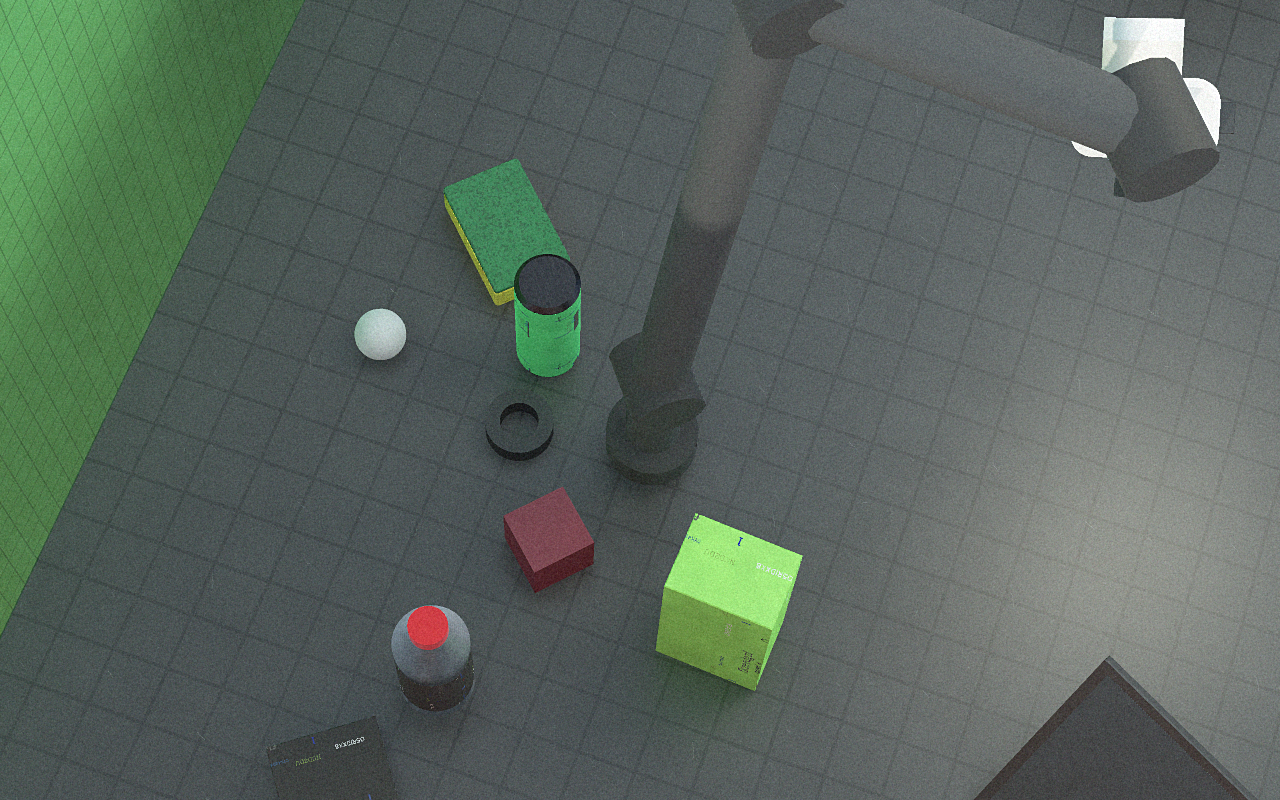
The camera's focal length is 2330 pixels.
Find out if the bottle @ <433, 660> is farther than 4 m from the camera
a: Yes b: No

b

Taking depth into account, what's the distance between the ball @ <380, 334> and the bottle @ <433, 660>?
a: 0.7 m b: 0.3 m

b

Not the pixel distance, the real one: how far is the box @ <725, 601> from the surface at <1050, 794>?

0.3 m

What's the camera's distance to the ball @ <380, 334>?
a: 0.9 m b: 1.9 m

b

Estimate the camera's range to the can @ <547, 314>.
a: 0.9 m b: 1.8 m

b

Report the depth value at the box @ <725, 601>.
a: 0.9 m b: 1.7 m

b

